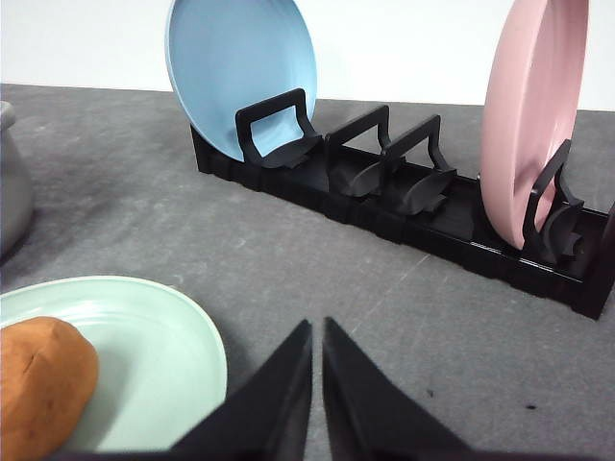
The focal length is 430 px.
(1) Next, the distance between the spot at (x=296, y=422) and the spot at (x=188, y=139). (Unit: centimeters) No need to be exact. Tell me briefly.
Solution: Straight-line distance, the spot at (x=296, y=422) to the spot at (x=188, y=139): 54 centimeters.
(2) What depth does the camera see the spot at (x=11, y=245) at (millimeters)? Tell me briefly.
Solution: The spot at (x=11, y=245) is at a depth of 347 millimeters.
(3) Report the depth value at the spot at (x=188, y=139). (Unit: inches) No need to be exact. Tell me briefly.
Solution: Measured from the camera, the spot at (x=188, y=139) is 23 inches away.
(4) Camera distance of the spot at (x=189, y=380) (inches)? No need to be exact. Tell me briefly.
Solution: The distance between the lens and the spot at (x=189, y=380) is 10 inches.
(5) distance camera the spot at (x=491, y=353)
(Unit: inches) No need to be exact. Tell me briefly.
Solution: From where the picture was taken, the spot at (x=491, y=353) is about 11 inches away.
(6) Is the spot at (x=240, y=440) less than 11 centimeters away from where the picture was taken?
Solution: Yes
